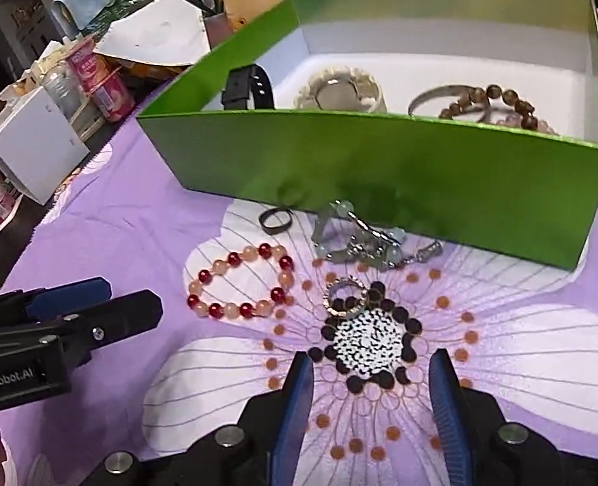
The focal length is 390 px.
- Tell me the distance from the viewpoint to point column 180, row 102. Reply in plain English.
- About 0.277 metres from the camera.
- Determine whether point column 503, row 434 is positioned farther from the camera than point column 502, row 382. (yes/no)
- No
- Which is the closer of the two, point column 136, row 244 or point column 211, row 396? Reply in plain English.
- Point column 211, row 396, I think.
- Of point column 460, row 344 and point column 260, row 299, which is a longer way from the camera? Reply in plain English.
- The more distant is point column 260, row 299.
- Measure the straight-line distance from point column 180, row 102 to point column 136, row 244. Reply in plain English.
- Straight line: 0.112 metres.
